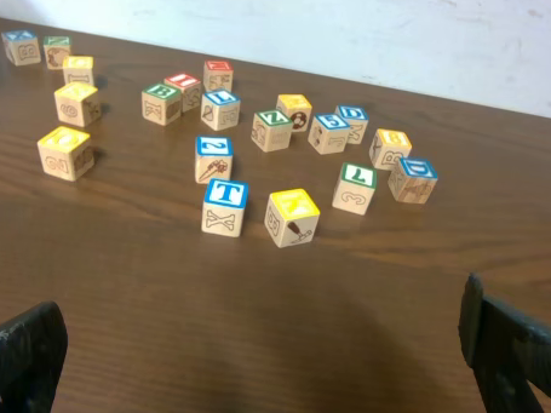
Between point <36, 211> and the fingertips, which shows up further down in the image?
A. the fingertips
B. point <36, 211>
A. the fingertips
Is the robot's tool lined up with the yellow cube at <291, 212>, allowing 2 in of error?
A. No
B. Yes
A. No
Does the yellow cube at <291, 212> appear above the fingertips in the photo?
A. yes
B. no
A. yes
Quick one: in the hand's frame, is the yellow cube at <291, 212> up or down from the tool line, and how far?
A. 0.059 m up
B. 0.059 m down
B. 0.059 m down
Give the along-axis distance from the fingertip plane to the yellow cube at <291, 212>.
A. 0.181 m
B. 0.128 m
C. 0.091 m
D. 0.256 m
A. 0.181 m
